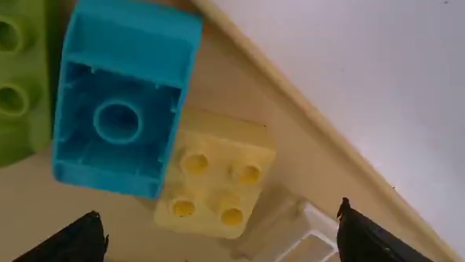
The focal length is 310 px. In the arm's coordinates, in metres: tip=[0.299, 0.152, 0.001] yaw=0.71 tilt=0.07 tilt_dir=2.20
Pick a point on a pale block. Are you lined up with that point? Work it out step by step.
Pale block: at (217, 175)
Where the gripper would land: (221, 213)
Error right in the picture ≈ -0.001 m
Error up in the picture ≈ 0.014 m
Picture right, in the arm's axes = (cos(yaw), sin(yaw)) = (cos(0.71), sin(0.71)) = (0.758, 0.652)
Picture up, in the arm's axes = (-sin(yaw), cos(yaw)) = (-0.652, 0.758)
Move = error right * picture right + error up * picture up = -0.001 * (0.758, 0.652) + 0.014 * (-0.652, 0.758) = (-0.010, 0.010) m
New position = tip + move = (0.299, 0.152) + (-0.010, 0.010) = (0.289, 0.162) m
Length of the move = sqrt((-0.010)^2 + 0.010^2) = 0.014 m
Lined up (within 0.02 m)? 0.014 < 0.02, so yes
